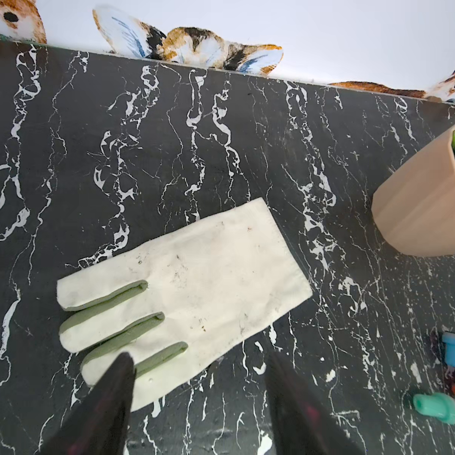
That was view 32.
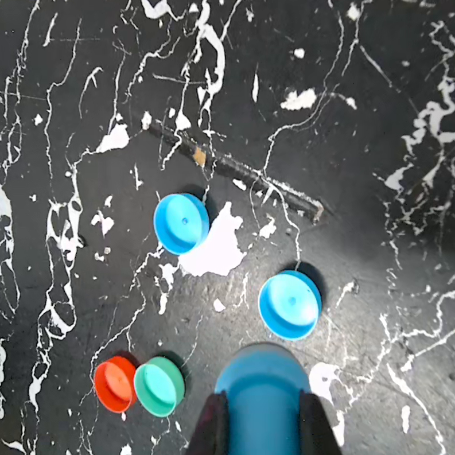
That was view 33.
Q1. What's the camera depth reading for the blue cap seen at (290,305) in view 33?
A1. It's roughly 16.5 cm from the lens.

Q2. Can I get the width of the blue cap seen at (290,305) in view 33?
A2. Approximately 2.7 cm.

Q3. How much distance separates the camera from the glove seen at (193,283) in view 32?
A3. It's about 27.5 cm away.

